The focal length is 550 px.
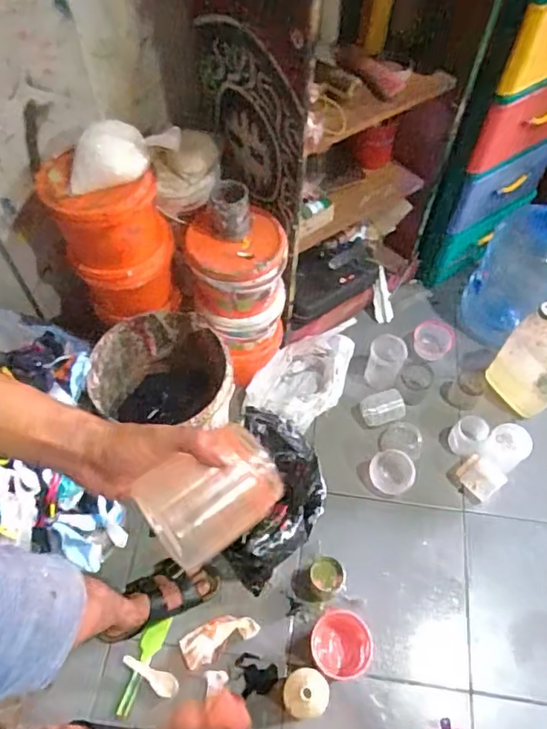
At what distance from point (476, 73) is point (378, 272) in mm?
562

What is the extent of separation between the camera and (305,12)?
861 millimetres

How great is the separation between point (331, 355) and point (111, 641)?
2.875 feet

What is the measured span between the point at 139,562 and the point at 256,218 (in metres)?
0.833

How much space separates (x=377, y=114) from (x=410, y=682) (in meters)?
1.256

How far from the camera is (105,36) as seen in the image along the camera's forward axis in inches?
42.07

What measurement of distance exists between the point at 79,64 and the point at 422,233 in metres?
1.035

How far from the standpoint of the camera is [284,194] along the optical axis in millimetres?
1198

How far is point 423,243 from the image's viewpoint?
1693mm

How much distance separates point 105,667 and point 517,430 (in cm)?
113.1

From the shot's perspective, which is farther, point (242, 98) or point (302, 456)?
point (302, 456)

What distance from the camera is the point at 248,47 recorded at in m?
1.027

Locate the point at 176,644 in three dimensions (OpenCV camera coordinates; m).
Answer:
(-0.218, 0.631, 1.246)

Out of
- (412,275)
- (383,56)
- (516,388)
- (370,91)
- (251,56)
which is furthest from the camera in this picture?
(412,275)

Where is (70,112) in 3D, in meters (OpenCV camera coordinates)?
(-0.411, -0.510, 1.120)

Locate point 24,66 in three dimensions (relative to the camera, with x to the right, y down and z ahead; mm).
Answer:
(-436, -523, 971)

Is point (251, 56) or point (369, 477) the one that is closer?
point (251, 56)

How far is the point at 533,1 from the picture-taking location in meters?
1.072

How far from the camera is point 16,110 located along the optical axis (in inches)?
40.07

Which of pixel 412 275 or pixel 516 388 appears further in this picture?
pixel 412 275

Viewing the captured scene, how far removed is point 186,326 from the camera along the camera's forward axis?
4.187 feet

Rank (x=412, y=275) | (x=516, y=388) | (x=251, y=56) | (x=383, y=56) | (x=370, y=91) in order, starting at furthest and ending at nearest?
(x=412, y=275), (x=516, y=388), (x=383, y=56), (x=370, y=91), (x=251, y=56)

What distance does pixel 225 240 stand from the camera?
3.981 feet
